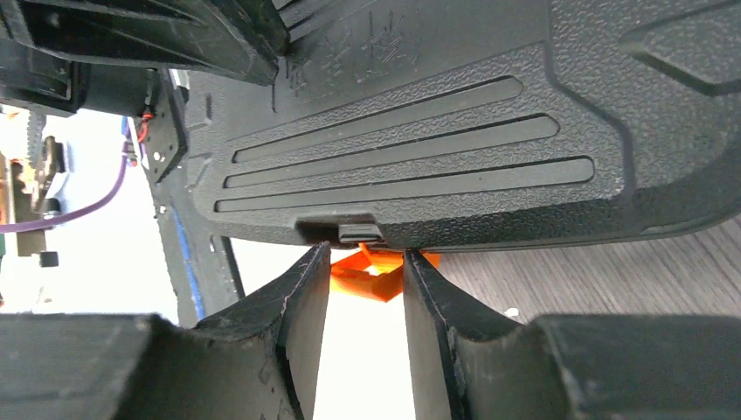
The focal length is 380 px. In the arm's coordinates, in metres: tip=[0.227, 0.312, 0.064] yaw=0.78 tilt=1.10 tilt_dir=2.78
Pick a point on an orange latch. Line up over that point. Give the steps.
Orange latch: pixel (353, 282)
Spot straight below the gripper: (371, 253)
Offset right in the picture ≈ -0.004 m
Offset up in the picture ≈ -0.011 m
Picture right, in the arm's axes = (cos(yaw), sin(yaw)) = (cos(0.78), sin(0.78)) = (0.711, 0.703)
Picture up, in the arm's axes = (-sin(yaw), cos(yaw)) = (-0.703, 0.711)
Move = offset right × picture right + offset up × picture up = -0.004 × (0.711, 0.703) + (-0.011) × (-0.703, 0.711) = (0.005, -0.011) m
Goal = tip + move = (0.227, 0.312) + (0.005, -0.011) = (0.232, 0.301) m
Length of the move = √(0.005² + (-0.011)²) = 0.012 m
Lined up to begin with (within 0.02 m)? 0.012 < 0.02, so yes
